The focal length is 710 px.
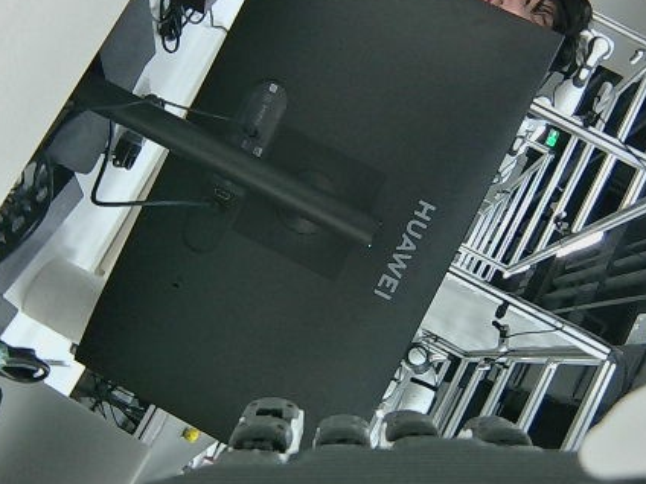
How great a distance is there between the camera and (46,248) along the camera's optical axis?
845 mm

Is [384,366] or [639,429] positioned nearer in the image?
[639,429]

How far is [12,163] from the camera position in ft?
1.72

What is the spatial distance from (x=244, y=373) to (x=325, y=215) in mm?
201

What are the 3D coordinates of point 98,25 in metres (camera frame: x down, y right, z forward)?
(-0.163, -0.168, 0.540)

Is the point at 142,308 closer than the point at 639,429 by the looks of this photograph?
No

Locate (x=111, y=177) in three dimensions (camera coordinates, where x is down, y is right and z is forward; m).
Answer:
(-0.083, -0.269, 0.914)

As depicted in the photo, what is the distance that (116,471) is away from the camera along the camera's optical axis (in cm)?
80.6

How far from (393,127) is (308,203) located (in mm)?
138

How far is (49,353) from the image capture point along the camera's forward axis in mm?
1023

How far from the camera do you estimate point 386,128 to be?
720mm

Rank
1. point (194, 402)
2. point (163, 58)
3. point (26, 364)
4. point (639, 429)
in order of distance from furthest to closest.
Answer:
point (163, 58)
point (194, 402)
point (26, 364)
point (639, 429)

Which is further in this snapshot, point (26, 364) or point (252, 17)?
point (252, 17)

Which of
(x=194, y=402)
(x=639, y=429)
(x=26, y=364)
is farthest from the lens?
(x=194, y=402)

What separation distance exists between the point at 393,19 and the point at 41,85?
36.9 cm

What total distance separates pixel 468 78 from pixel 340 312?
271mm

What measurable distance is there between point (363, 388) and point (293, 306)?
0.362 ft

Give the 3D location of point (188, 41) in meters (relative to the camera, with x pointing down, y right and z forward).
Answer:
(-0.255, -0.171, 0.912)

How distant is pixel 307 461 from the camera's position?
0.363 ft

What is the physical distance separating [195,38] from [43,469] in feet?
1.85

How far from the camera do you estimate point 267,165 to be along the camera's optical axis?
0.66 metres

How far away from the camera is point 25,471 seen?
0.83 m

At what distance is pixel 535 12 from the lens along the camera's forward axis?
4.710 ft
